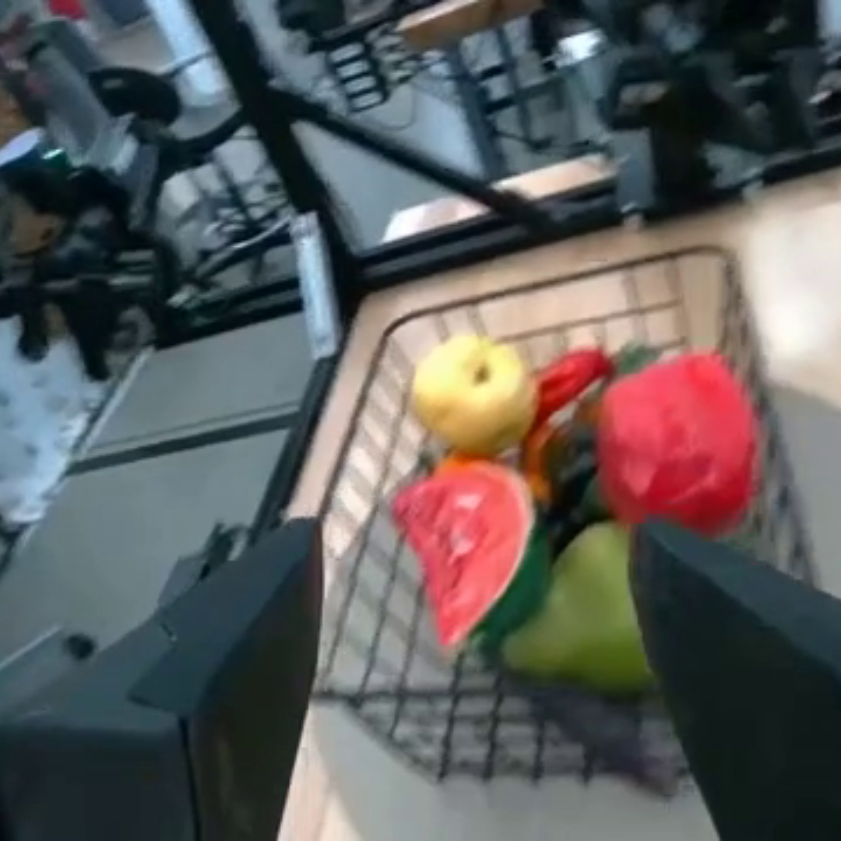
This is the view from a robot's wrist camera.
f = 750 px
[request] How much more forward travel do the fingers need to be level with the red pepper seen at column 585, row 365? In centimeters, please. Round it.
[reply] 36 centimeters
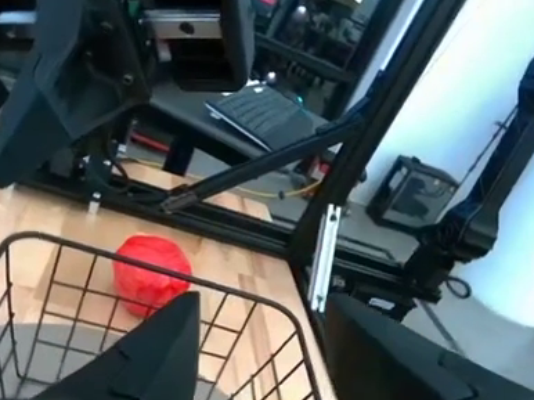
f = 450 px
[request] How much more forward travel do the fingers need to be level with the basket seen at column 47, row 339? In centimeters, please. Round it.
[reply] 25 centimeters
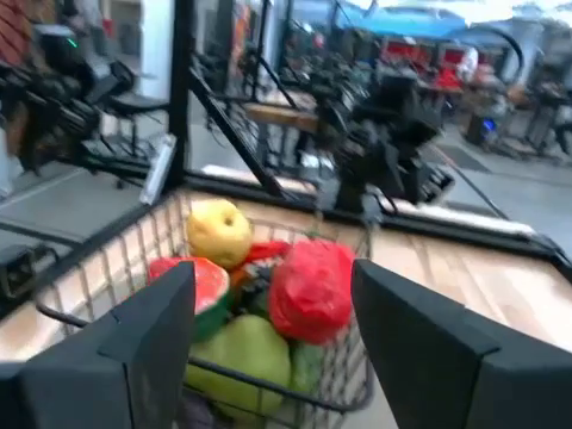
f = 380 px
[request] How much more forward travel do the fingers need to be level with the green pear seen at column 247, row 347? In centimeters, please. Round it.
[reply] 15 centimeters
